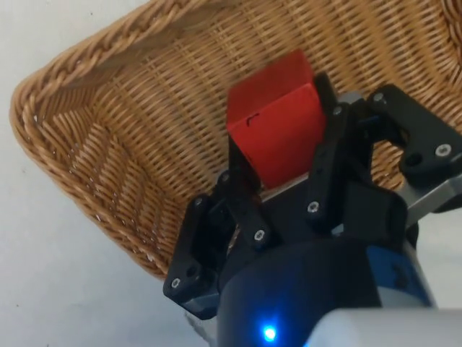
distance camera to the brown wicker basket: 12.4 inches
